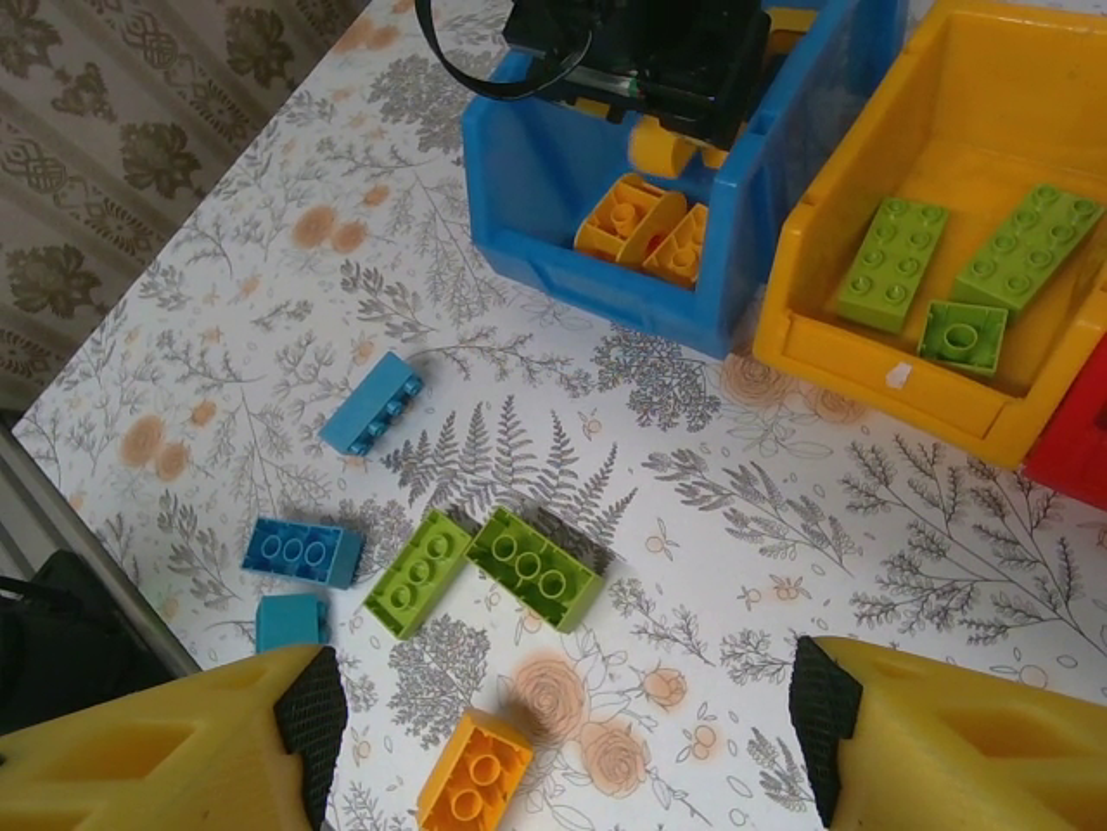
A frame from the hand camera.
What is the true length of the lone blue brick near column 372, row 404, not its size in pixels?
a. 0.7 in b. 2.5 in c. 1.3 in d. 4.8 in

b

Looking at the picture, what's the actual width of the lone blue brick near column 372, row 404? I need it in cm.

2.9 cm.

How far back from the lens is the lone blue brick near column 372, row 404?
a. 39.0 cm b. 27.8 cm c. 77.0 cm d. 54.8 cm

a

